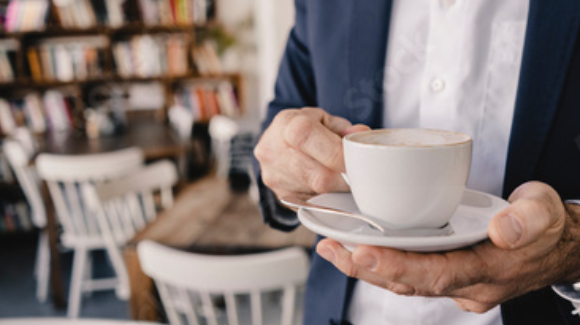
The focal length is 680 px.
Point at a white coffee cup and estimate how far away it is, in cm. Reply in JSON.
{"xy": [408, 175], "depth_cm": 47.7}
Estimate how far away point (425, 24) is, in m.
0.662
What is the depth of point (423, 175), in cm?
47.5
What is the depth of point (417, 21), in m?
0.664
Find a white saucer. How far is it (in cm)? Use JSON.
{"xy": [365, 233], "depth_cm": 47.1}
